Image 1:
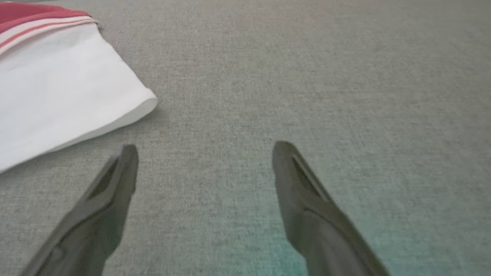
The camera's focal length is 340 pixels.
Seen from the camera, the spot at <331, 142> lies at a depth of 15.6 cm.
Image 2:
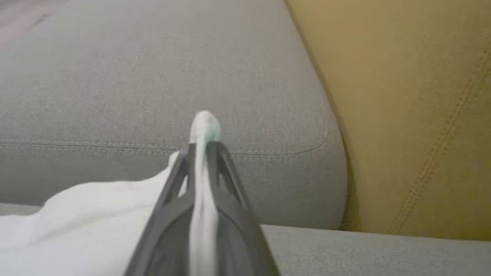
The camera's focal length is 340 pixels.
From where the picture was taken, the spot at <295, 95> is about 45.5 cm away.
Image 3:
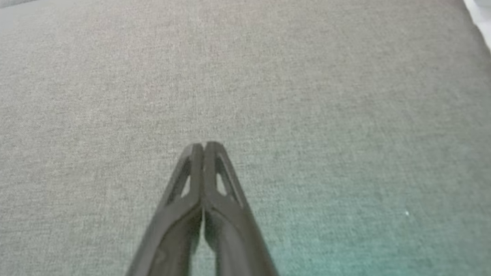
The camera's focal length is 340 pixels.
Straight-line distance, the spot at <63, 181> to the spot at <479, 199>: 17.7 cm.
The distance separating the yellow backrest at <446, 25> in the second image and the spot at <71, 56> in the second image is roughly 45.4 cm.
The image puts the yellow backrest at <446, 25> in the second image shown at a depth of 29.1 cm.
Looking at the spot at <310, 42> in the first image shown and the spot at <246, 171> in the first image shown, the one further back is the spot at <310, 42> in the first image shown.
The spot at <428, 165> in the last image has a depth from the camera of 14.8 cm.
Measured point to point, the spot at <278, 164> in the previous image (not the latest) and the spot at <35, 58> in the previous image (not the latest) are 39.0 cm apart.
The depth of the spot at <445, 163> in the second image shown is 33.0 cm.
